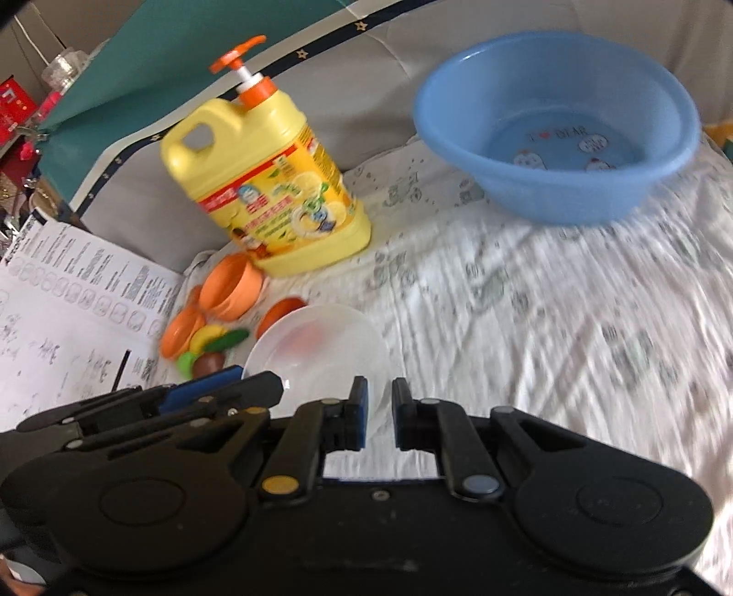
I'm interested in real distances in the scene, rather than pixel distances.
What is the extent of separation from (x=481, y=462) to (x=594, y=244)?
0.876 ft

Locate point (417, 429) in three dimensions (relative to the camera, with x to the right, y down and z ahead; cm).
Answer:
(1.1, 3.8, 9.7)

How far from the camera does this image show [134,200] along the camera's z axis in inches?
19.69

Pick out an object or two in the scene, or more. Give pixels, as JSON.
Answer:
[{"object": "printed paper sheet", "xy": [68, 311]}]

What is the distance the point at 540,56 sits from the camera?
290mm

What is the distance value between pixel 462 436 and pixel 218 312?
0.387m

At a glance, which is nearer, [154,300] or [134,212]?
[134,212]

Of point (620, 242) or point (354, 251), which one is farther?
point (354, 251)

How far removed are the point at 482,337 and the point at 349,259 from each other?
18.2 centimetres

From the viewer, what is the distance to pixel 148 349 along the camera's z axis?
523 mm

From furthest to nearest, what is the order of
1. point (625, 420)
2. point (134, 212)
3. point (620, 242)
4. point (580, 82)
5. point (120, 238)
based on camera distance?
point (120, 238)
point (134, 212)
point (580, 82)
point (620, 242)
point (625, 420)

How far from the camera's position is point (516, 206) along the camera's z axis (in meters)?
0.280

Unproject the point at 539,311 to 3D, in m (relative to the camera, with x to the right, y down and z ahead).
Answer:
(0.126, 0.008, 0.249)

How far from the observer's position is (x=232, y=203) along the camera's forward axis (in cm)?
31.9

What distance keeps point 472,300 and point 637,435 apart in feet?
0.573

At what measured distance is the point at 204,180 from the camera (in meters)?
0.295

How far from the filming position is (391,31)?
12.39 inches

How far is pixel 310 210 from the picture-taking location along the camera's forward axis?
32.8cm
